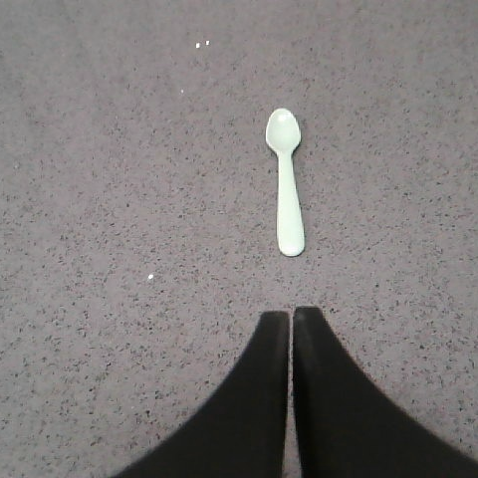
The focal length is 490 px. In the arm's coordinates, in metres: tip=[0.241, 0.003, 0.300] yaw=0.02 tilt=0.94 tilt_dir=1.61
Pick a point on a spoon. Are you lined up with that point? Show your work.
Spoon: pixel (282, 129)
Going straight down, the gripper lands at: (288, 457)
Gap right in the image ≈ -0.004 m
Gap up in the image ≈ 0.275 m
Image right, in the arm's axes = (cos(yaw), sin(yaw)) = (cos(0.02), sin(0.02)) = (1.000, 0.020)
Image up, in the arm's axes = (-sin(yaw), cos(yaw)) = (-0.020, 1.000)
Move = gap right * image right + gap up * image up = -0.004 * (1.000, 0.020) + 0.275 * (-0.020, 1.000) = (-0.010, 0.275) m
Target = tip + move = (0.241, 0.003) + (-0.010, 0.275) = (0.231, 0.278) m
Distance to move = sqrt((-0.010)^2 + 0.275^2) = 0.275 m
Lined up (within 0.02 m)? 0.275 >= 0.02, so no
